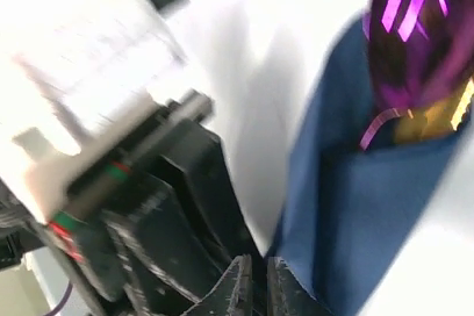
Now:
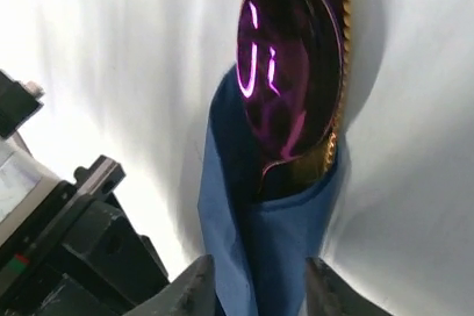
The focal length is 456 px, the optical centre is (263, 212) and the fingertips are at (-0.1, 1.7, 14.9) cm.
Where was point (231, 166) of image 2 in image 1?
[330, 120]
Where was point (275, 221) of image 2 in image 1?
[369, 177]
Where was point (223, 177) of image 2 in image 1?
[317, 131]
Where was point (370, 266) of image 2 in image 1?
out of view
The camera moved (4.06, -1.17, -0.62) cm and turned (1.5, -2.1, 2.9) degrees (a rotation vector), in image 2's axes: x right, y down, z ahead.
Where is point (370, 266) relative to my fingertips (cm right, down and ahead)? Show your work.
Same point in image 1: out of view, so can't triangulate
Estimated depth ~ 14.2 cm
Right of the camera = (x - centre x) * depth / focal length = (370 - 263) * 14.2 / 456 = 3.3 cm
Down from the camera = (y - centre y) * depth / focal length = (266 - 212) * 14.2 / 456 = 1.7 cm
From the fingertips = (right, down, depth) - fingertips = (3.3, 1.7, 14.2) - (-0.1, 1.7, 14.9) = (3.4, 0.0, -0.7) cm
Would closing now pinch that exact spot? maybe
